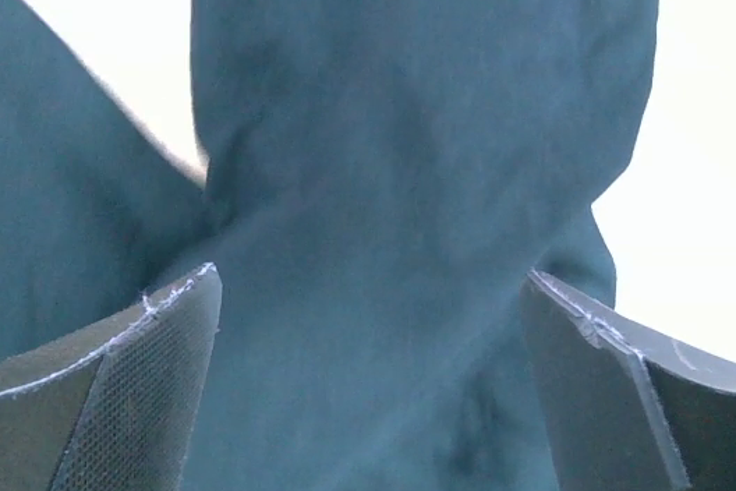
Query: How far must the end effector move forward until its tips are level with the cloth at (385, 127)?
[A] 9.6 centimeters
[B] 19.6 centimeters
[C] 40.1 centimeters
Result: A
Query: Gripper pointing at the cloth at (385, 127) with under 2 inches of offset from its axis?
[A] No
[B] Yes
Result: B
